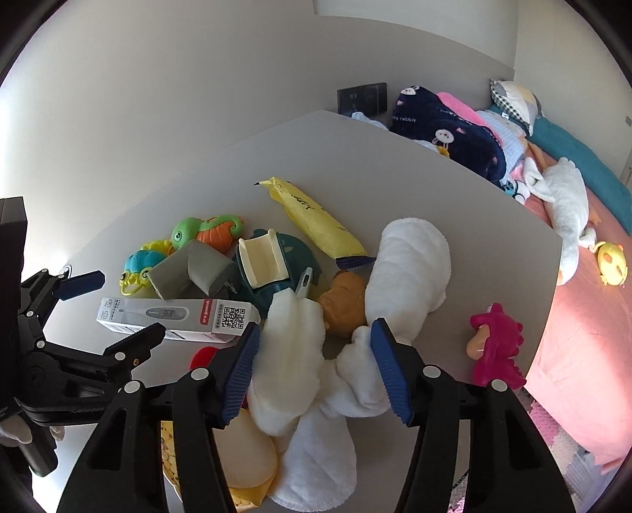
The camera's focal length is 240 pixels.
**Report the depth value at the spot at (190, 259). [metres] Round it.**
0.18 metres

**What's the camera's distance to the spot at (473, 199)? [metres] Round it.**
0.24 metres

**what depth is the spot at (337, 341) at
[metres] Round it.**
0.17 metres

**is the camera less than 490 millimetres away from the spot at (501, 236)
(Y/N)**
Y

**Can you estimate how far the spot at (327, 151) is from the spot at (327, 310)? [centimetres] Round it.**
25 centimetres

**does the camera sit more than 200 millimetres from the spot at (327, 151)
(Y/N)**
Y

